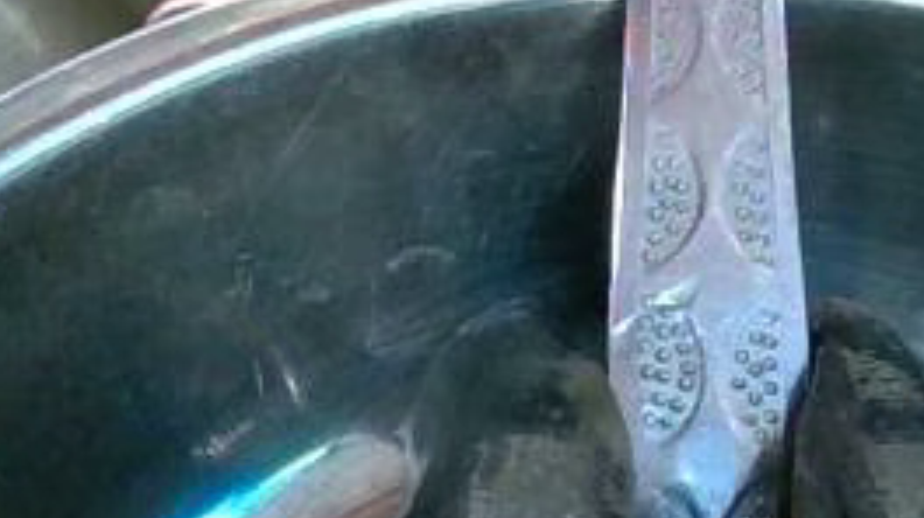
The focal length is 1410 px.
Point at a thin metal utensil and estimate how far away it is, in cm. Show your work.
Location: (712, 306)
Edge pixels: (614, 292), (803, 292)
Size in pixels = 803 − 614 = 189 px
Actual size ≈ 1.3 cm
Distance = focal length × actual size ÷ size in pixels = 1410 × 1.3 ÷ 189 = 9.7 cm
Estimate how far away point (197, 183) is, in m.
0.103
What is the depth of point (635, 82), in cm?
10.2
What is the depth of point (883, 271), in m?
0.116
